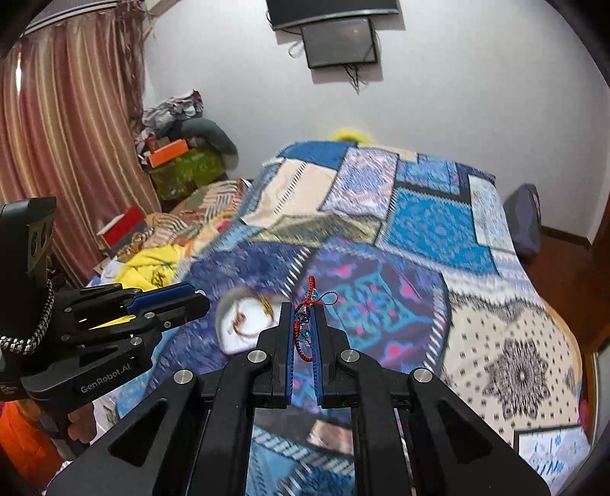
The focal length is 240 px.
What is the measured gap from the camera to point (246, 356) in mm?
77

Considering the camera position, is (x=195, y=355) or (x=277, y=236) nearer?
(x=195, y=355)

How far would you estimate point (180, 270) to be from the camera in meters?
0.426

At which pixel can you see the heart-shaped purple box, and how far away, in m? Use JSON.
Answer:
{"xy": [244, 324], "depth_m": 0.262}

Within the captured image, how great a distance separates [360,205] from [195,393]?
1.840 ft

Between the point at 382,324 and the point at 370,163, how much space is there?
55.3 centimetres

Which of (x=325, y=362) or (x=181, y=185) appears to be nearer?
(x=325, y=362)

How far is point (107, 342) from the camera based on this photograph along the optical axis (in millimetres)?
91

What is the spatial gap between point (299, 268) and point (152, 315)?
8.94 inches

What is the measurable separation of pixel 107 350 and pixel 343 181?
2.130 ft

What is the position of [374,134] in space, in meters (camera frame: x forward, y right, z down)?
(1.218, 0.459, -0.700)

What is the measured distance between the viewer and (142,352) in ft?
0.311

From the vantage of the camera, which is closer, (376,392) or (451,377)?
(376,392)

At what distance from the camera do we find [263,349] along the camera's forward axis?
0.275 feet

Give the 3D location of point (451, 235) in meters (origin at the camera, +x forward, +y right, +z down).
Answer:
(0.446, 0.344, -0.037)

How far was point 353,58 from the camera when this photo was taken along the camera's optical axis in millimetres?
900

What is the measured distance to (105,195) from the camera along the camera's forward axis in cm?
130.7

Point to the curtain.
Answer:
[68, 133]

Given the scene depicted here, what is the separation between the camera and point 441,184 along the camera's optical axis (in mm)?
545
